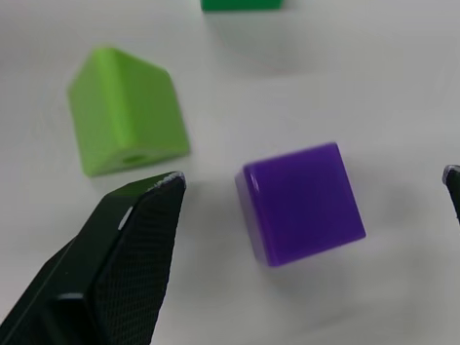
The purple plastic block seen at (299, 206) is roughly 3.5cm across.
